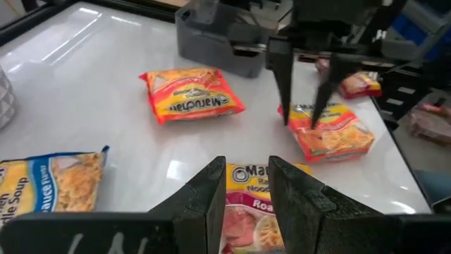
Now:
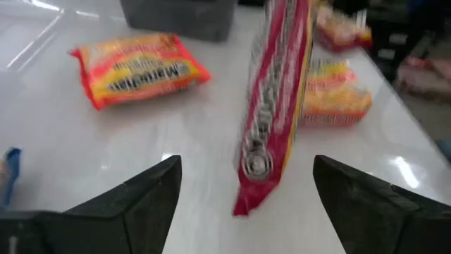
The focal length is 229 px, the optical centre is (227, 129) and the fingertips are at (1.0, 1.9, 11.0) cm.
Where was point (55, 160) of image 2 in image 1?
[127, 158]
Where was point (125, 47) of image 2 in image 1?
[181, 77]
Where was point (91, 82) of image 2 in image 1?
[156, 102]
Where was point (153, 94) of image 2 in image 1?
[200, 117]
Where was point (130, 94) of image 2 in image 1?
[184, 115]
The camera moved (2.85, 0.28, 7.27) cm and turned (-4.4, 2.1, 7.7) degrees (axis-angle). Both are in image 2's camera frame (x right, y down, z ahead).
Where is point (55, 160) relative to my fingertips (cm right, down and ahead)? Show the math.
In image 1: (127, 158)
Lens distortion: small
Corrected for the turn = (127, 158) rotated by (4.4, -2.1, -7.7) degrees = (122, 154)
Parallax in x = 122 - 55 = 67 px
Pixels from centre = 122 - 227 = -105 px
Depth = (focal length · move right - pixels from centre · move ahead) / parallax = (229 · 2.85 - (-105) · 7.27) / 67 = (652.65 - (-763.35)) / 67 = 1416 / 67 = 21.1 cm
Right of the camera ≈ -16.1 cm
Down from the camera ≈ 2.9 cm
From the fingertips = (right, down, depth) - fingertips = (-16.1, 2.9, 21.1) - (1.0, 1.9, 11.0) = (-17.1, 1.0, 10.1) cm
Would the fingertips close on that exact spot? no
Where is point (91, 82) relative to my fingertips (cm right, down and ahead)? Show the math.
In image 1: (156, 102)
Lens distortion: small
Corrected for the turn = (156, 102) rotated by (4.4, -2.1, -7.7) degrees = (142, 94)
Parallax in x = 142 - 91 = 51 px
Pixels from centre = 142 - 227 = -85 px
Depth = (focal length · move right - pixels from centre · move ahead) / parallax = (229 · 2.85 - (-85) · 7.27) / 51 = (652.65 - (-617.95)) / 51 = 1270.6 / 51 = 24.9 cm
Right of the camera = (x - centre x) · depth / focal length = (91 - 227) · 24.9 / 229 = -14.8 cm
Down from the camera = (y - centre y) · depth / focal length = (82 - 129) · 24.9 / 229 = -5.1 cm
From the fingertips = (right, down, depth) - fingertips = (-14.8, -5.1, 24.9) - (1.0, 1.9, 11.0) = (-15.8, -7.0, 13.9) cm
Would the fingertips close on that exact spot? no
